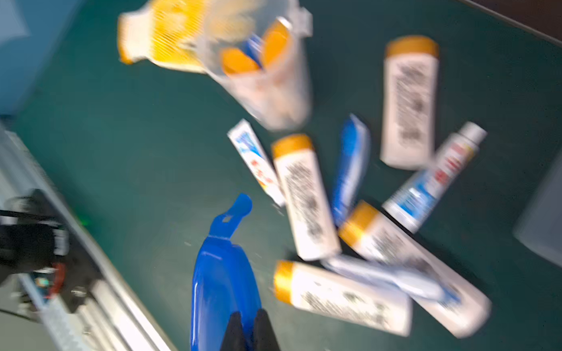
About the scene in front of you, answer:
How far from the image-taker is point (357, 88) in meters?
0.317

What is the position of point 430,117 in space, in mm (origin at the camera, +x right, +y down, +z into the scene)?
(137, -51, 280)

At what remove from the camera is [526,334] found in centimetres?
25.7

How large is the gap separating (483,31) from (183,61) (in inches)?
13.39

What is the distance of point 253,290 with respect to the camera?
9.5 cm

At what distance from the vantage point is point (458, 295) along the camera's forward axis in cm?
24.9

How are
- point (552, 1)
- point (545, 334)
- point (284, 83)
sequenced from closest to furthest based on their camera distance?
point (284, 83) < point (545, 334) < point (552, 1)

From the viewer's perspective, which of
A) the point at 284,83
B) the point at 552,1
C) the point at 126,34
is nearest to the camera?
the point at 284,83

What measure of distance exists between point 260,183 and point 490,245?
0.219 metres

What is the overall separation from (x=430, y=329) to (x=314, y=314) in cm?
10.2

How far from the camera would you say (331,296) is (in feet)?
0.864

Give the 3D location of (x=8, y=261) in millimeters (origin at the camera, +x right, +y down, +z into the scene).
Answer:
(-327, 97, 279)

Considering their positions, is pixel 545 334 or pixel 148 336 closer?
pixel 545 334

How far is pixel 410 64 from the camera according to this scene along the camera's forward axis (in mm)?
286

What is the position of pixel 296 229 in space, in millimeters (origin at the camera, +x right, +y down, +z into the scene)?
(14, 51, 286)

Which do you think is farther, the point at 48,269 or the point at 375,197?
the point at 48,269

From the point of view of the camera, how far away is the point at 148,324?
319mm

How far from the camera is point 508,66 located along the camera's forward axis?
0.293 metres

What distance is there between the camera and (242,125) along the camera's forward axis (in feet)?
1.095

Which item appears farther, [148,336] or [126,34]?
[126,34]

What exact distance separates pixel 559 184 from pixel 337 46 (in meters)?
0.235

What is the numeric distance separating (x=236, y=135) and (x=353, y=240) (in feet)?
0.565

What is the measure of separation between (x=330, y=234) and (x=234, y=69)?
172 millimetres
